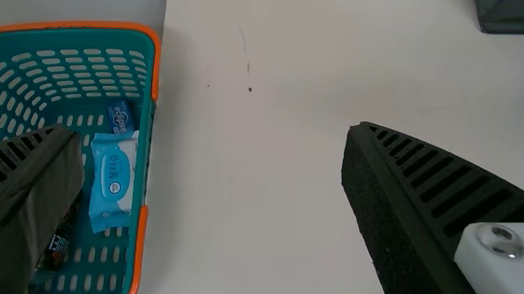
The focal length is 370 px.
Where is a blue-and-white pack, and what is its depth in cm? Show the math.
Pixel: (113, 149)
Edges: (112, 225), (115, 134)
Size in pixels = sqrt((115 - 112)**2 + (225 - 134)**2) = 91 px
Real size ~ 14.1 cm
Depth = focal length * real size / size in pixels = 370 * 14.1 / 91 = 57.3 cm
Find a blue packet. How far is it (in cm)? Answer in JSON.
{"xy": [120, 114], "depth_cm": 61.6}
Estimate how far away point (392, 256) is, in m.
0.081
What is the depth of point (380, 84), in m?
0.504
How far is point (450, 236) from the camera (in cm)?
7.2
